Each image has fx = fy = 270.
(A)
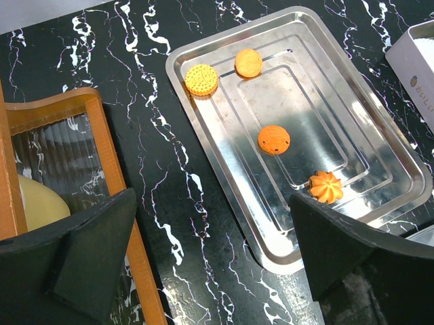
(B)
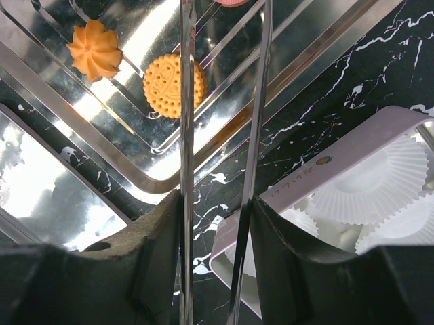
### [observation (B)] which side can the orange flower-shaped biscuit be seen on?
left

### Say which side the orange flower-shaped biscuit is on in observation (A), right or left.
right

